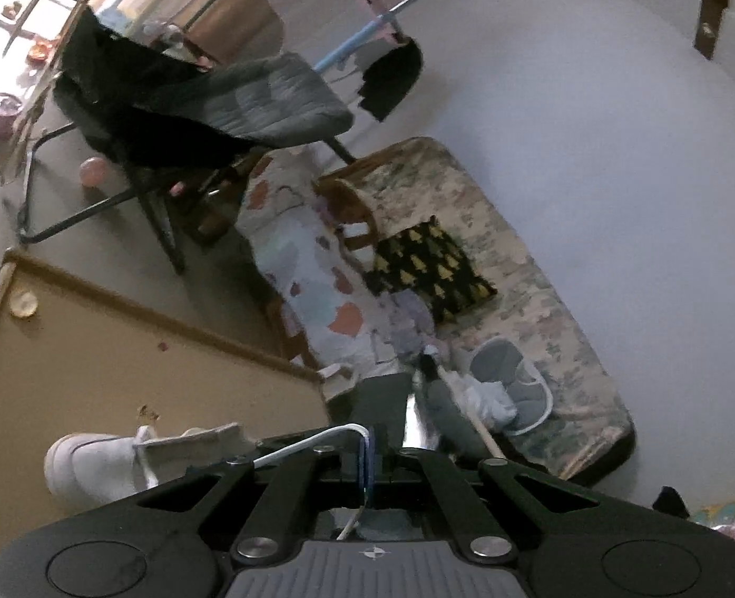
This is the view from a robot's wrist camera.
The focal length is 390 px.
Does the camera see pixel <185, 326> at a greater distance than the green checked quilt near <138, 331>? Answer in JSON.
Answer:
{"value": null}
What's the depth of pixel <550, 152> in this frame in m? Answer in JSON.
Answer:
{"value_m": 1.6}
